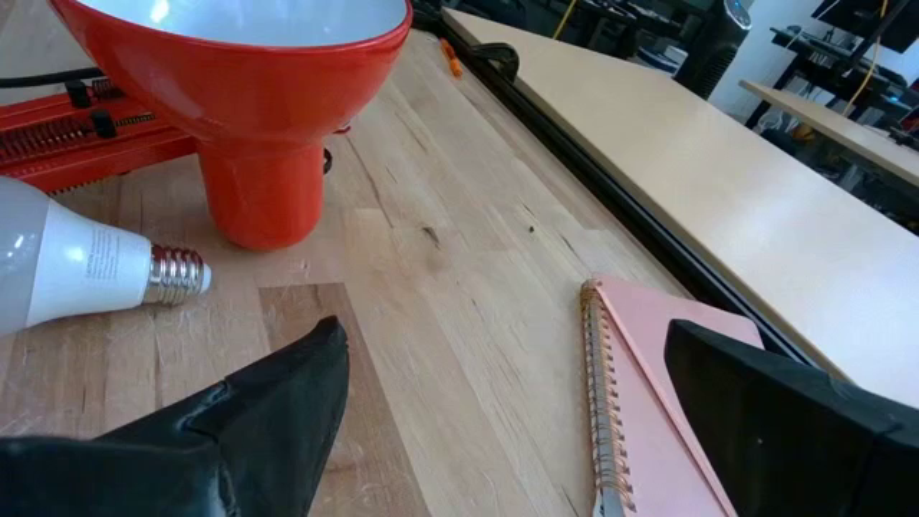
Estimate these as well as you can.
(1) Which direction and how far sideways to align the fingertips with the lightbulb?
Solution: left by 14.6 cm
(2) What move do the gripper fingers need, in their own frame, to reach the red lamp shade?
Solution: left by 7.3 cm, up by 6.0 cm, forward by 5.3 cm
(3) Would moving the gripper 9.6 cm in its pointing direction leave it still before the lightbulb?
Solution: no
